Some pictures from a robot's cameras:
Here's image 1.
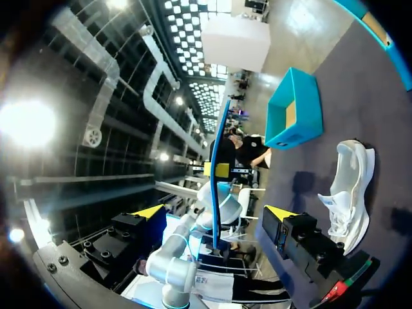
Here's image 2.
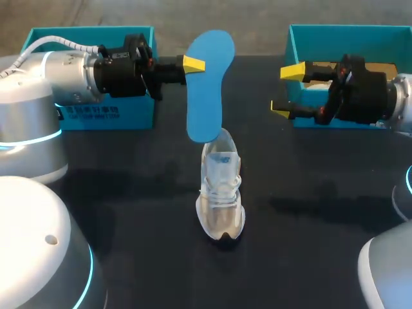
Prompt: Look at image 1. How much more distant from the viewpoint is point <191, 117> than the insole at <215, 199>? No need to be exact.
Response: approximately 7.6 meters

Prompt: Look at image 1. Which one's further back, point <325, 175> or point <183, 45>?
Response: point <183, 45>

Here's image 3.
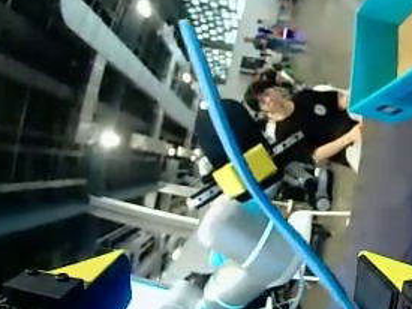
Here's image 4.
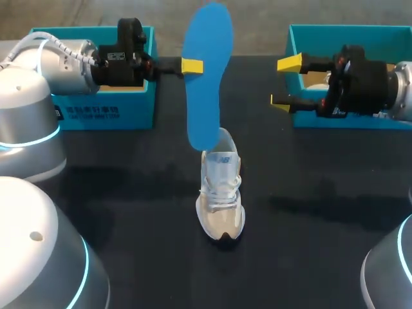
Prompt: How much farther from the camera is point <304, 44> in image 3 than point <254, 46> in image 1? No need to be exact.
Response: 2.6 meters

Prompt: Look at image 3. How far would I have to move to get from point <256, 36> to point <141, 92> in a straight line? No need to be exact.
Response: approximately 3.3 meters

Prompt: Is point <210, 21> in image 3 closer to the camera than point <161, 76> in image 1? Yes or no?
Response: no

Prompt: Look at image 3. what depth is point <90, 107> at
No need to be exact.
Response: approximately 6.4 meters

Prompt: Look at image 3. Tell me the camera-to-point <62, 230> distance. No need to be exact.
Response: approximately 6.0 meters

